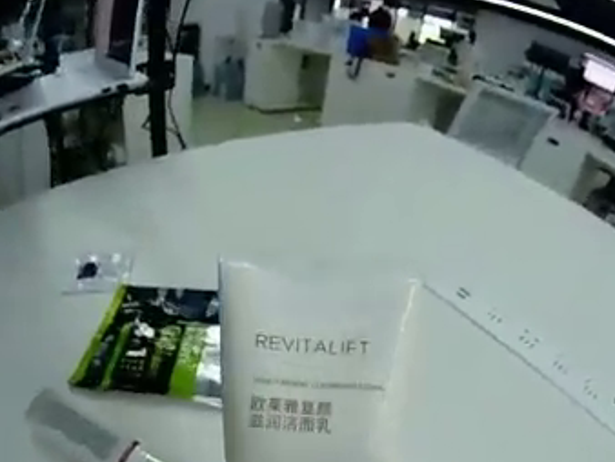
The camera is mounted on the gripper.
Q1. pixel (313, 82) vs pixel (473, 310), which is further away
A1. Pixel (313, 82).

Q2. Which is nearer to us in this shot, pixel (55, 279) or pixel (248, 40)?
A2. Pixel (55, 279).

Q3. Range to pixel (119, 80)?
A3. 51cm.

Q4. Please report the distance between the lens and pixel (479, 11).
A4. 478cm.

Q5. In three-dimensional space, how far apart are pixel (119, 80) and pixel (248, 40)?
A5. 359cm.

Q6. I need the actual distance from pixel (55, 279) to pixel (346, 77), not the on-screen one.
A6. 285cm.

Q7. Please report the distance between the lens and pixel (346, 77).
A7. 283cm.

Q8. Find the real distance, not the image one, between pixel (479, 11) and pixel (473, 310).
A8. 616cm.

